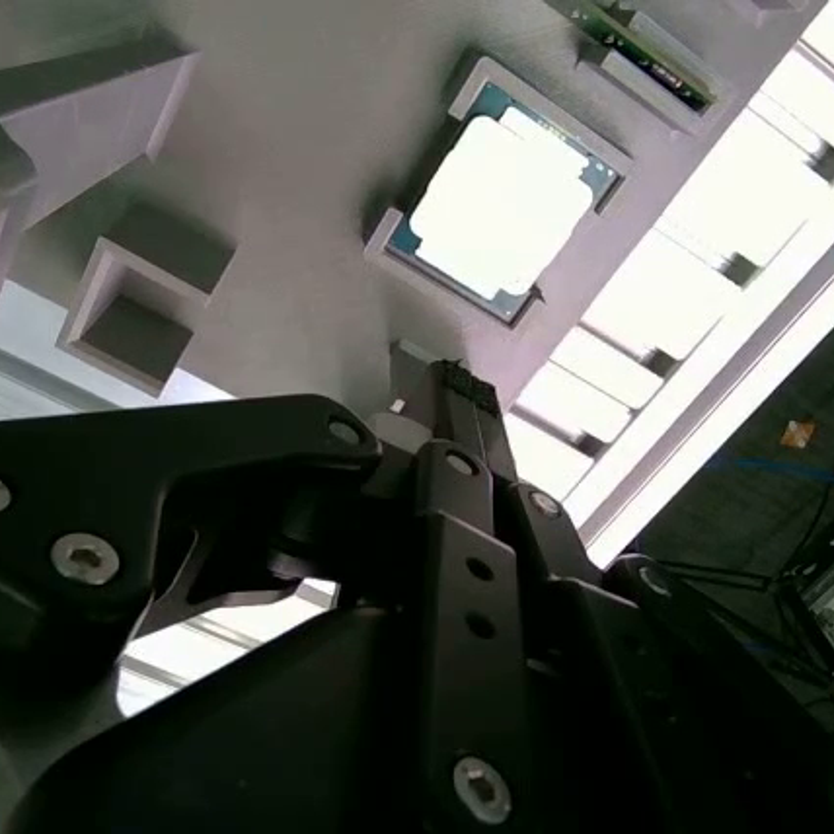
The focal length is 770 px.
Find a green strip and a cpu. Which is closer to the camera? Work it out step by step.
Green strip: at (645, 61), depth ≈ 19.8 cm
Cpu: at (507, 207), depth ≈ 22.6 cm
Comparison: 19.8 < 22.6
Closer to the camera: green strip
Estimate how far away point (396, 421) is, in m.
0.149
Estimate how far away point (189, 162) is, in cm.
23.3
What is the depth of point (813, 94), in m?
0.227
